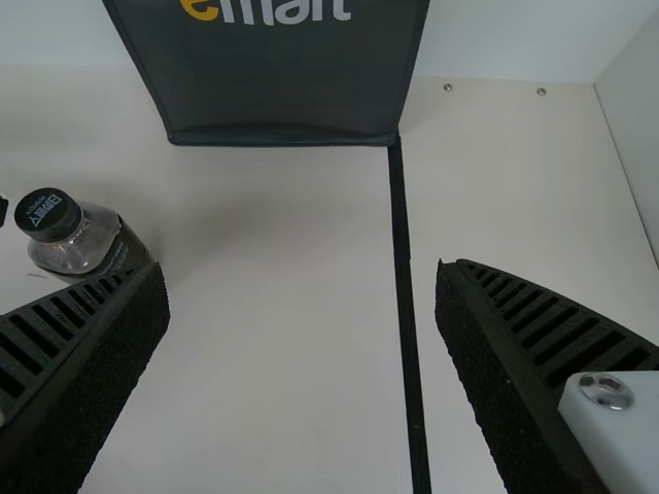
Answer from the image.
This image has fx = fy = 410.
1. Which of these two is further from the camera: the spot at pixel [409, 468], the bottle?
spot at pixel [409, 468]
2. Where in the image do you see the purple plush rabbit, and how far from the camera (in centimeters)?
No purple plush rabbit in this image
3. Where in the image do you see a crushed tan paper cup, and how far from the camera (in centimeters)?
No crushed tan paper cup in view
